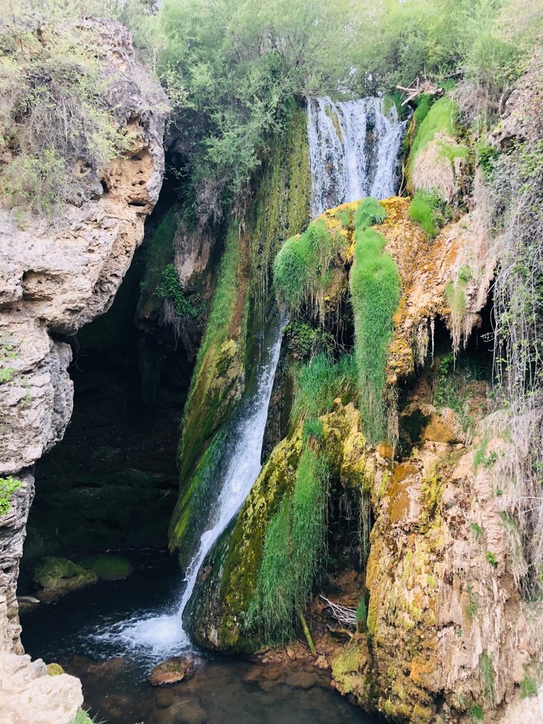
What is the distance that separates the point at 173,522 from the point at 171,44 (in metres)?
10.2

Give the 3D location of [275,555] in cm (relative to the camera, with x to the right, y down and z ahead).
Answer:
(6, 261, 689)

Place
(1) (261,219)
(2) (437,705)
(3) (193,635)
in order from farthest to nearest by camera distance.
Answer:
(1) (261,219) > (3) (193,635) > (2) (437,705)

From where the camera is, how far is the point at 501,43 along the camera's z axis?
7.50 m

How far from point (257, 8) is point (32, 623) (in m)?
13.2

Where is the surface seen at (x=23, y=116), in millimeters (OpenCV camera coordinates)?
(-3662, -3622, 7570)

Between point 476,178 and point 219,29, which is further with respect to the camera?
point 219,29

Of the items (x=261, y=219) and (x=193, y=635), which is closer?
(x=193, y=635)

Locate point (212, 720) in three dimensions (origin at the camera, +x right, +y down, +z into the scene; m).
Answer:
(-0.68, 4.11, 5.88)

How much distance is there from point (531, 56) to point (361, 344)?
14.4ft

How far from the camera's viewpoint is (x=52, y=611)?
31.3 feet

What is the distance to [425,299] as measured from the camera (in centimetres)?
631

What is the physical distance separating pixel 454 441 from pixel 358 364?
1.53 meters

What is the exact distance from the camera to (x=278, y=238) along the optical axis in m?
10.6

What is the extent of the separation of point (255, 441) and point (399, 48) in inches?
406

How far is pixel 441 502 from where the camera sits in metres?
5.44

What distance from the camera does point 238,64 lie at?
11602mm

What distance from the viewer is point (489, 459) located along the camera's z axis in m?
5.09

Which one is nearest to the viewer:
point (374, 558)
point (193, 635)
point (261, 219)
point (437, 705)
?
point (437, 705)

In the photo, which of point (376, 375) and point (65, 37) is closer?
point (376, 375)

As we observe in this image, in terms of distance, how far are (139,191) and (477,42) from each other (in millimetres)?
5819

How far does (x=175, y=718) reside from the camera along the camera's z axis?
19.7 feet

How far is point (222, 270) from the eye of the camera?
11.7 metres
